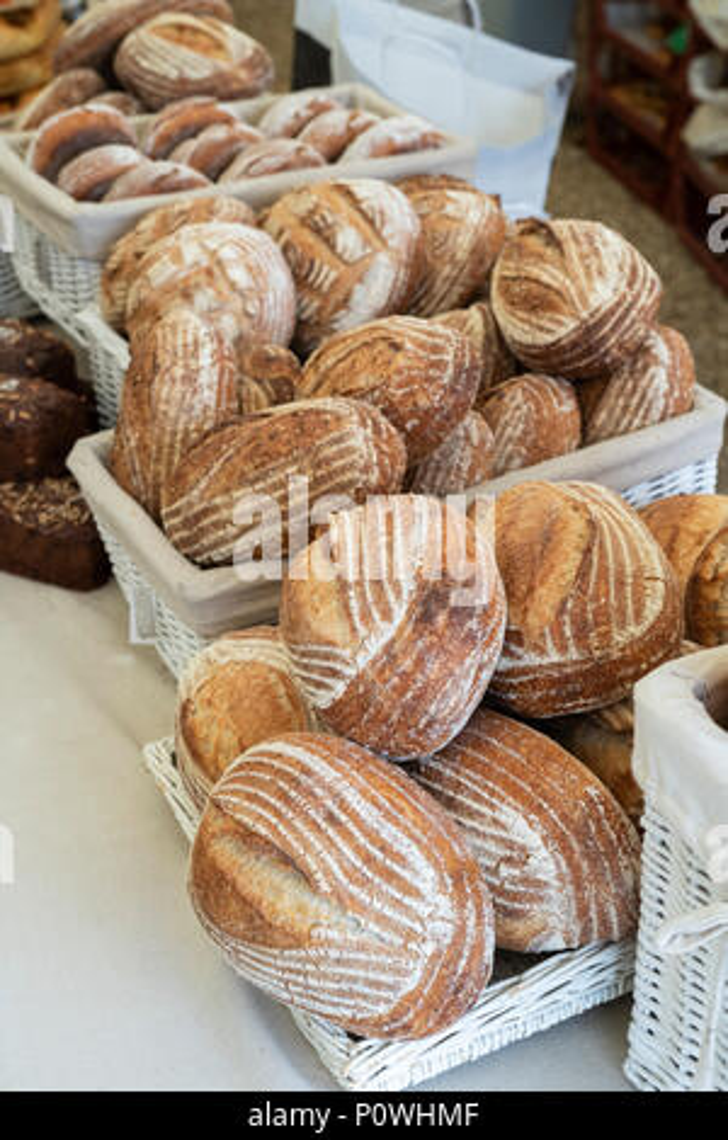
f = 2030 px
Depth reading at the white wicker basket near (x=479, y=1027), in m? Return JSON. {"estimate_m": 1.5}
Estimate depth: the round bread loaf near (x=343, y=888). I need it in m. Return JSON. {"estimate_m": 1.4}
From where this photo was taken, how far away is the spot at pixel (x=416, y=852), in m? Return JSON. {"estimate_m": 1.4}
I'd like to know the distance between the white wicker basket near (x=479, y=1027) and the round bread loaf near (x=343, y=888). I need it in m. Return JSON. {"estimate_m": 0.2}
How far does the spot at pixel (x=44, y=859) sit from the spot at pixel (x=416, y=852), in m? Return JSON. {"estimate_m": 0.4}
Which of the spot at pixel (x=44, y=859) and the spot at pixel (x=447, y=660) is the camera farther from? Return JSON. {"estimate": "spot at pixel (x=44, y=859)"}
